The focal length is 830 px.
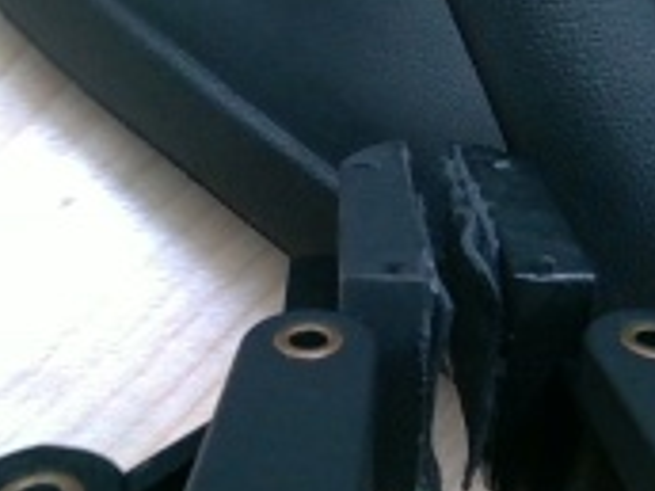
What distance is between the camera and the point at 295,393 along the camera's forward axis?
67 millimetres

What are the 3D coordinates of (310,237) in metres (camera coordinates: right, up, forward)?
(-0.002, 0.001, 0.114)

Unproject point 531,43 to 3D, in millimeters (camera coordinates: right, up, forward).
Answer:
(22, 22, 89)

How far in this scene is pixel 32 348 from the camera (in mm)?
121

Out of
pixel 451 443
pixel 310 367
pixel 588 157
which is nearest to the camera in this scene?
pixel 310 367

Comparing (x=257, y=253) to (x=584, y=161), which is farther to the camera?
(x=257, y=253)

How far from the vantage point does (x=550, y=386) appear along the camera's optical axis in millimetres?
80

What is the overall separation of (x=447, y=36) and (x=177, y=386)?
75 millimetres

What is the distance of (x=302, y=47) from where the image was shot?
12.9 centimetres

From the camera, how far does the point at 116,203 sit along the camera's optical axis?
0.429 ft

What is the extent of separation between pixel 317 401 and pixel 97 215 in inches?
2.94

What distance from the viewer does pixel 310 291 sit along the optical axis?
87 millimetres

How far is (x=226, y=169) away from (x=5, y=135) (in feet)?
0.127

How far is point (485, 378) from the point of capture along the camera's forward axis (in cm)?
8.3

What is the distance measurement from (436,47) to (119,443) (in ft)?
0.269

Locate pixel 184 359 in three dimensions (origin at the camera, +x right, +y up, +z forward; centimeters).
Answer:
(-2.1, -1.7, 12.6)

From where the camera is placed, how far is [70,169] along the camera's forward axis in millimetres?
131

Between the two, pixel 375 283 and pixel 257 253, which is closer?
pixel 375 283

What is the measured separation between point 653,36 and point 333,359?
5.1cm

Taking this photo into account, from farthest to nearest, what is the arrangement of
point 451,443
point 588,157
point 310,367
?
1. point 451,443
2. point 588,157
3. point 310,367

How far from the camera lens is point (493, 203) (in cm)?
8.6

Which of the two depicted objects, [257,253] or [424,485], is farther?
[257,253]
